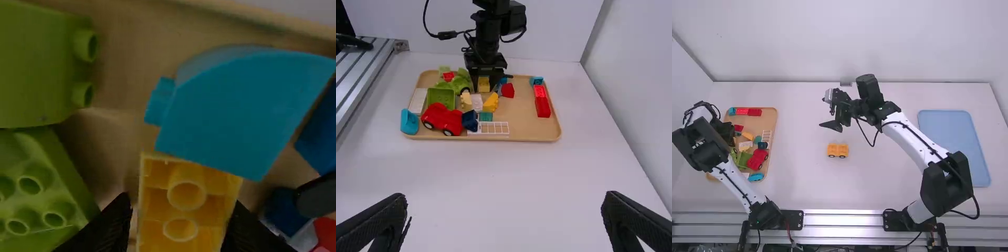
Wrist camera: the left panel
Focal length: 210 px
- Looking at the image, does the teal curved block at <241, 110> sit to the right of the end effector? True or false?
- true
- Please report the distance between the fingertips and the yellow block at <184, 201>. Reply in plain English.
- Straight-line range from the fingertips to the yellow block at <184, 201>: 0.031 metres.
